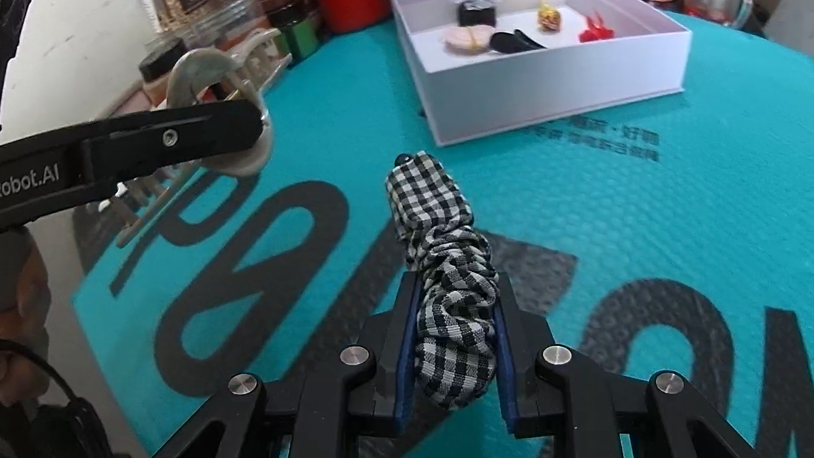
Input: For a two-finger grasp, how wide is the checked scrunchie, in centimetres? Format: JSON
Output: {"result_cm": 2.3}
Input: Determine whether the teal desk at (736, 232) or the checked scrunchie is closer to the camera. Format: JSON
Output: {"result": "checked scrunchie"}
